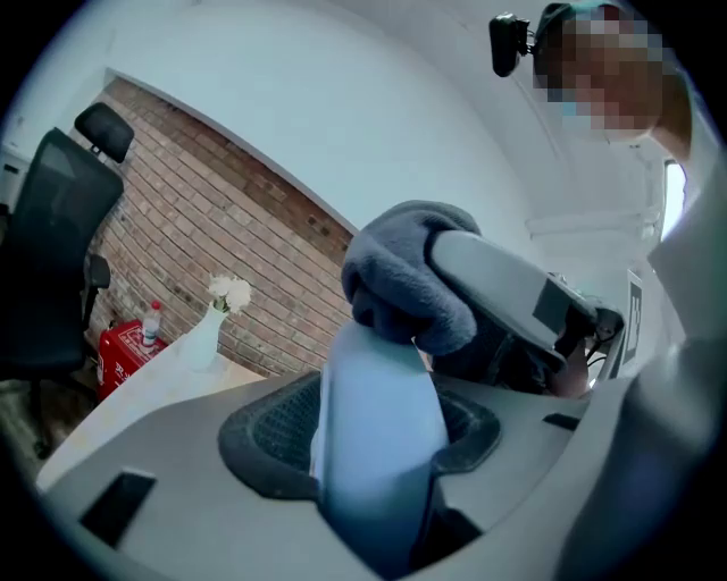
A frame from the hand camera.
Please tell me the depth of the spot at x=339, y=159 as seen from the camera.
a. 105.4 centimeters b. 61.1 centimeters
b
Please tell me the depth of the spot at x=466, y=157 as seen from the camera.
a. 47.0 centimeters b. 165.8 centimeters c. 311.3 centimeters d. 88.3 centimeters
d
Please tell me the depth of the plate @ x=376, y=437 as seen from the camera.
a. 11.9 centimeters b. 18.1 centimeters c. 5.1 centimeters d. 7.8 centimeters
c
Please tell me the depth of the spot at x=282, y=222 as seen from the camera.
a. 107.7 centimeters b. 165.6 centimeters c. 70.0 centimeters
c
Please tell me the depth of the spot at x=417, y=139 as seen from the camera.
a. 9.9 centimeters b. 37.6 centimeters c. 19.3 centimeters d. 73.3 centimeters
d
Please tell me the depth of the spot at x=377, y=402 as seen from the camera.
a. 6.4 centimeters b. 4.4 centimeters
a
